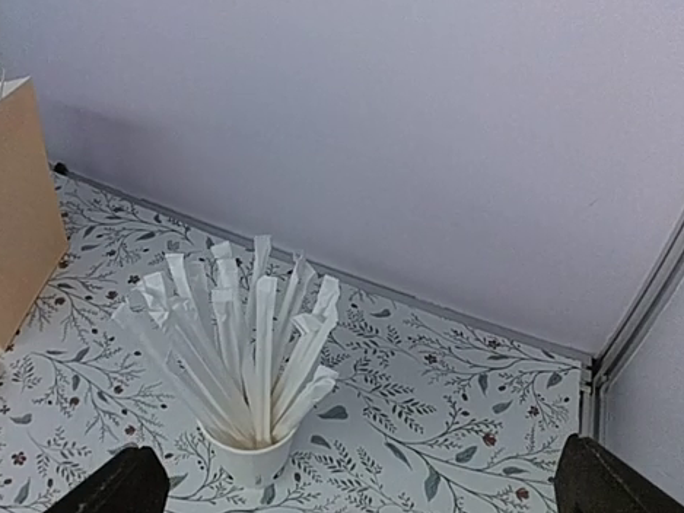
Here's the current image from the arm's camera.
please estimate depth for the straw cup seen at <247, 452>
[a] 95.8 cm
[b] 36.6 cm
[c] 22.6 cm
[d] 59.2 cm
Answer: b
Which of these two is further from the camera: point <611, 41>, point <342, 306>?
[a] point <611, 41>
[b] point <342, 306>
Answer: b
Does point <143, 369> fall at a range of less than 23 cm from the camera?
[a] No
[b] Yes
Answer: a
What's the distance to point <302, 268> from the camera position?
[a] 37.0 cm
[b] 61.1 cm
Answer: a
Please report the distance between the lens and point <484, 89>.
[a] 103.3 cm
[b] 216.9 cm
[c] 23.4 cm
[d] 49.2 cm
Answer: d
